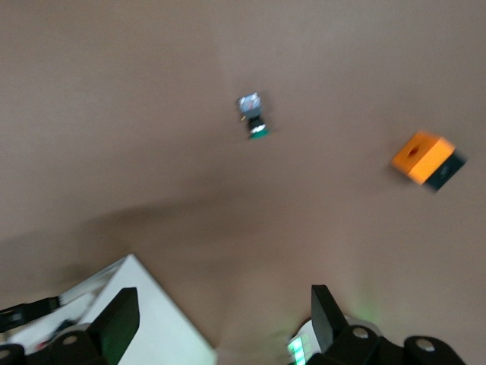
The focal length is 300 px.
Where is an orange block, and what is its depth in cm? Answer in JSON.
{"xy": [421, 158], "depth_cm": 49.7}
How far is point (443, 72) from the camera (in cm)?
51.3
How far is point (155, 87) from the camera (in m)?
0.552
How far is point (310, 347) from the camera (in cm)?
65.2
